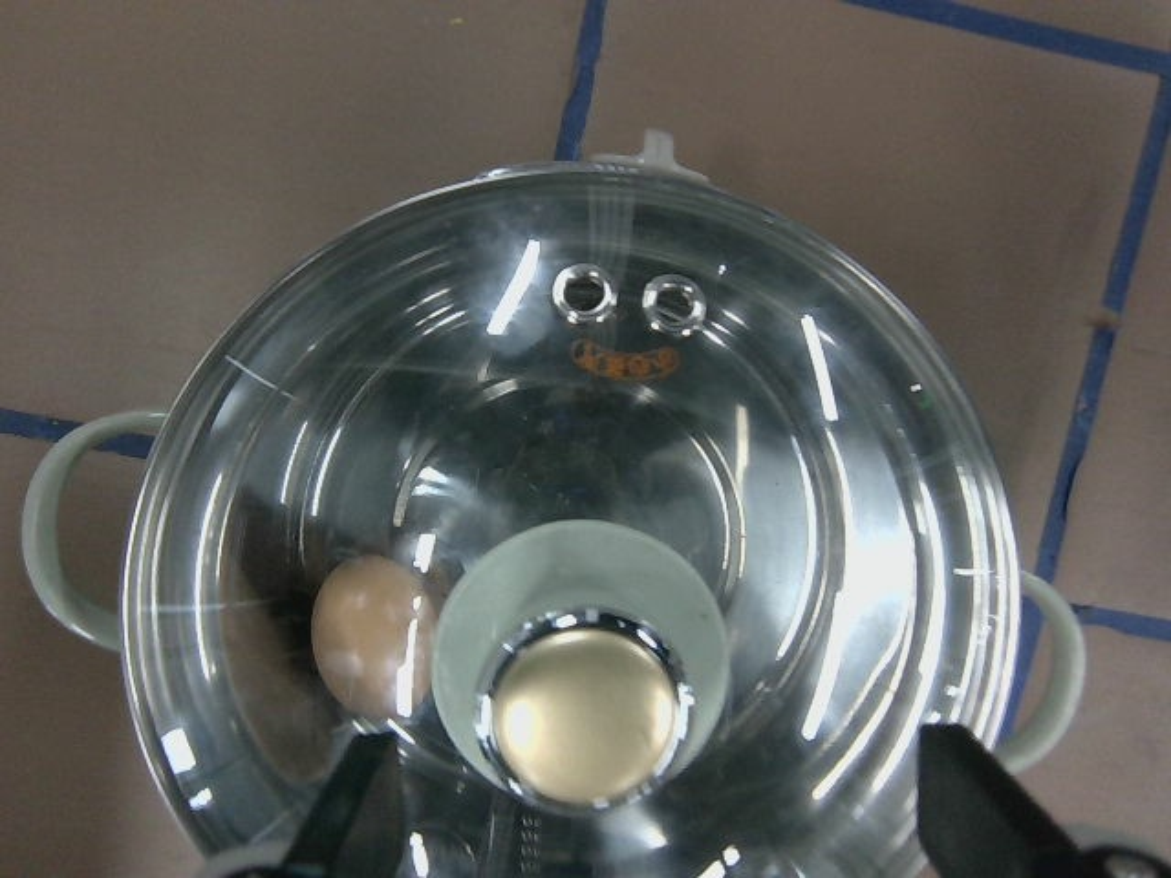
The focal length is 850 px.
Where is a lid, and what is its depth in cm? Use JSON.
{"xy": [588, 428], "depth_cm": 30.3}
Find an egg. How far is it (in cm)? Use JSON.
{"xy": [372, 635], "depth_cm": 27.7}
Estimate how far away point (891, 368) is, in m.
0.230
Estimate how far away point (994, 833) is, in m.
0.117
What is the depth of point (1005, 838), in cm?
11.4
